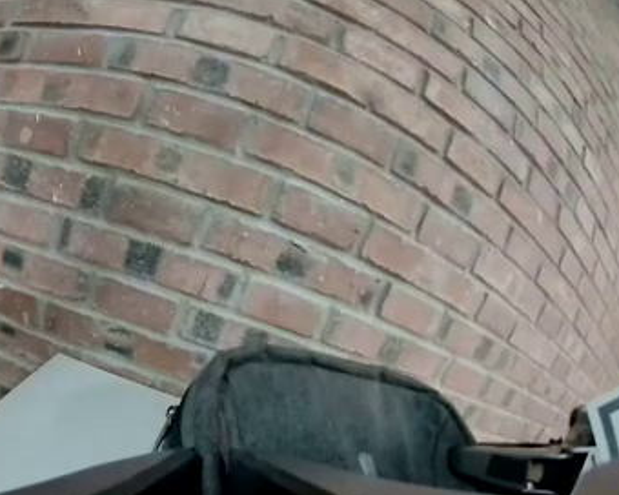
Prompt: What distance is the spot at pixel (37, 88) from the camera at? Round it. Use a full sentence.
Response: As far as I can tell, the spot at pixel (37, 88) is 23 cm from the camera.

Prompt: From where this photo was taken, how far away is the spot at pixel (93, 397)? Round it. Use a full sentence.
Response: The z-distance from the camera to the spot at pixel (93, 397) is 22 cm.

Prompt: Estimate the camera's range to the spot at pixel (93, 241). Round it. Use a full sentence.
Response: The camera depth at the spot at pixel (93, 241) is 26 cm.

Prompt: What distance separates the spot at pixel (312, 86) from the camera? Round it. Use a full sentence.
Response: From where the picture was taken, the spot at pixel (312, 86) is about 33 cm away.

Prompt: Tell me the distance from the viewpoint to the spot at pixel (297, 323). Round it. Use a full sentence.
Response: The distance between the lens and the spot at pixel (297, 323) is 35 cm.

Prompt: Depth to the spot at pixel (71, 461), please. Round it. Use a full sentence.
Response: The distance between the lens and the spot at pixel (71, 461) is 13 cm.

